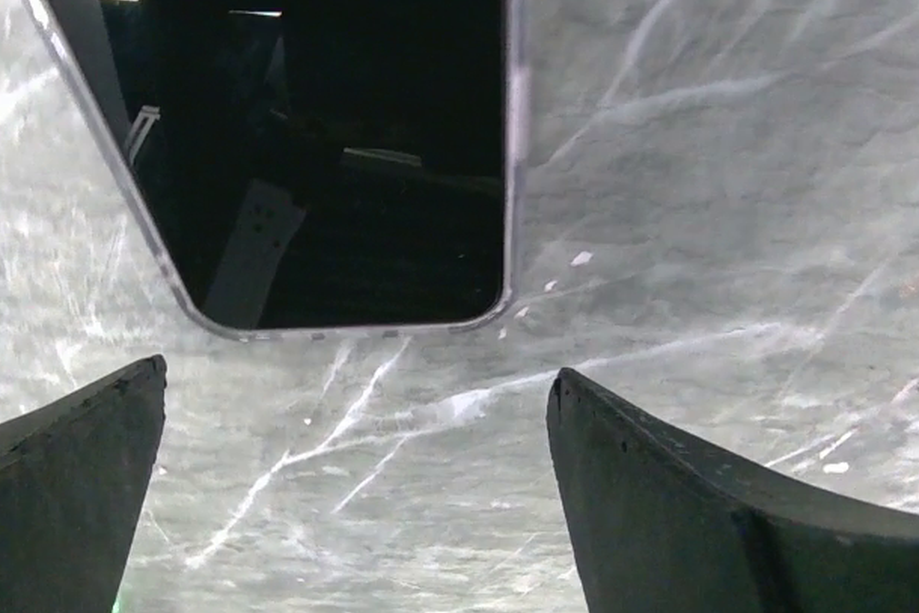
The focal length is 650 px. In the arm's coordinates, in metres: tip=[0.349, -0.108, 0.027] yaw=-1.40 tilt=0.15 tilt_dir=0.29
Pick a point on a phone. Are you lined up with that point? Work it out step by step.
Phone: at (293, 67)
Going straight down, the gripper lands at: (359, 333)
Gap right in the picture ≈ -0.010 m
Gap up in the picture ≈ 0.067 m
Picture right, in the arm's axes = (cos(yaw), sin(yaw)) = (cos(-1.40), sin(-1.40)) = (0.170, -0.985)
Picture up, in the arm's axes = (-sin(yaw), cos(yaw)) = (0.985, 0.170)
Move = gap right · picture right + gap up · picture up = -0.010 · (0.170, -0.985) + 0.067 · (0.985, 0.170) = (0.064, 0.021) m
New position = tip + move = (0.349, -0.108) + (0.064, 0.021) = (0.413, -0.087) m
Length of the move = √(0.064² + 0.021²) = 0.067 m
Lined up (within 0.02 m)? 0.067 ≥ 0.02, so no
